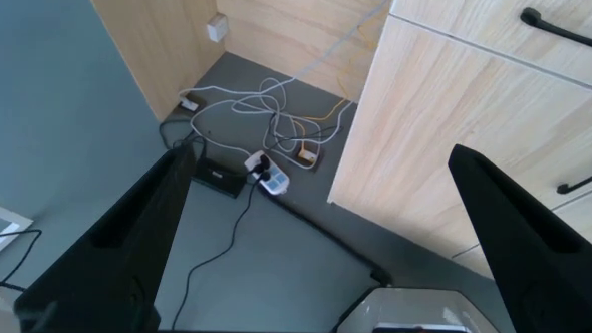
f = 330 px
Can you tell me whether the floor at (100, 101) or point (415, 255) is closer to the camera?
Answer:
Point (415, 255)
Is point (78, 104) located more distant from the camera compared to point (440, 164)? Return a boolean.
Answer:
True
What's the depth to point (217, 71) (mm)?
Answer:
About 1376 mm
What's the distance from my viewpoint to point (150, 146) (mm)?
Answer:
About 1225 mm
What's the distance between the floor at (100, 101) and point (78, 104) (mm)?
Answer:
About 80 mm
